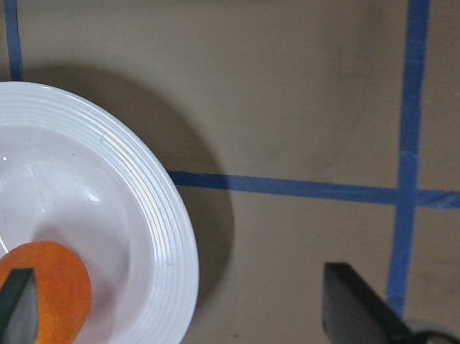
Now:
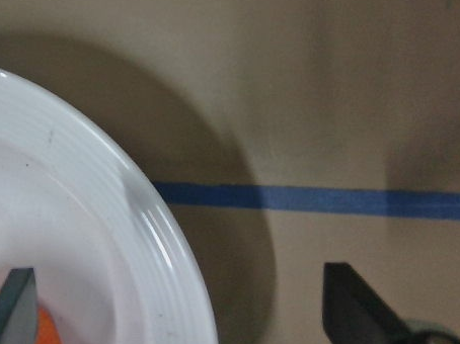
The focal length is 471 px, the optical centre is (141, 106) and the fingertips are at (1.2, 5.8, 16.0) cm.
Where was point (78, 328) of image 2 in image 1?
[100, 267]
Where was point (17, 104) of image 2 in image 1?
[80, 116]
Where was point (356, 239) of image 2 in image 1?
[284, 210]
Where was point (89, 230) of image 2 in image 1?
[113, 200]
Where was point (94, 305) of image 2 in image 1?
[113, 252]
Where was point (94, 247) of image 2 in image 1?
[116, 212]
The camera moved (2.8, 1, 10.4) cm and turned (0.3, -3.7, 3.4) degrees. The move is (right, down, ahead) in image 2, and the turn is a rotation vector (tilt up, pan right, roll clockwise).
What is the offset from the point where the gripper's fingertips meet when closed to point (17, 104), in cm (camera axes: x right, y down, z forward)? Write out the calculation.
Match in image 1: (80, 116)
Lens distortion: small
With the camera's turn undone = (80, 116) rotated by (-0.3, 3.7, -3.4) degrees = (111, 121)
Parallax in x = 111 - 17 = 94 px
Pixels from centre = 111 - 141 = -30 px
Depth = (focal length * move right - pixels from centre * move ahead) / parallax = (471 * 2.8 - (-30) * 10.4) / 94 = (1318.8 - (-312)) / 94 = 1630.8 / 94 = 17.3 cm
Right of the camera = (x - centre x) * depth / focal length = (17 - 141) * 17.3 / 471 = -4.6 cm
Down from the camera = (y - centre y) * depth / focal length = (104 - 106) * 17.3 / 471 = -0.1 cm
From the fingertips = (right, down, depth) - fingertips = (-4.6, -0.1, 17.3) - (1.2, 5.8, 16.0) = (-5.8, -5.9, 1.3) cm
Between the fingers? no
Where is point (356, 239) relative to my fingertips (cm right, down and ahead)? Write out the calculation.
Match in image 1: (284, 210)
Lens distortion: small
With the camera's turn undone = (284, 210) rotated by (-0.3, 3.7, -3.4) degrees = (324, 205)
Parallax in y = 205 - 239 = -34 px
Pixels from centre = 205 - 106 = 99 px
Depth = (focal length * move down - pixels from centre * move ahead) / parallax = (471 * 1 - 99 * 10.4) / (-34) = (471 - 1029.6) / (-34) = -558.6 / (-34) = 16.4 cm
Right of the camera = (x - centre x) * depth / focal length = (356 - 141) * 16.4 / 471 = 7.5 cm
Down from the camera = (y - centre y) * depth / focal length = (239 - 106) * 16.4 / 471 = 4.6 cm
From the fingertips = (right, down, depth) - fingertips = (7.5, 4.6, 16.4) - (1.2, 5.8, 16.0) = (6.3, -1.2, 0.4) cm
Between the fingers? no
